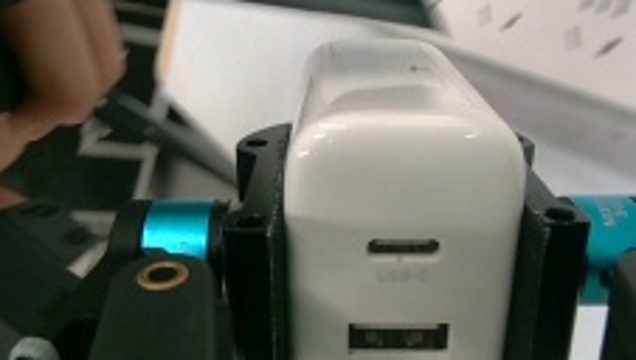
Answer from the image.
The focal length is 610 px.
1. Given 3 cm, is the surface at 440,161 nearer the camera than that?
no
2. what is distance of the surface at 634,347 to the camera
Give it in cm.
6.7 cm
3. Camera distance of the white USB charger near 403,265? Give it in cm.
8.1 cm
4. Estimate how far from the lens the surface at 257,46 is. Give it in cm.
44.0 cm
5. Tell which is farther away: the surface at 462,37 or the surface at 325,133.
the surface at 462,37
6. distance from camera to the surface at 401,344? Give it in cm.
8.5 cm
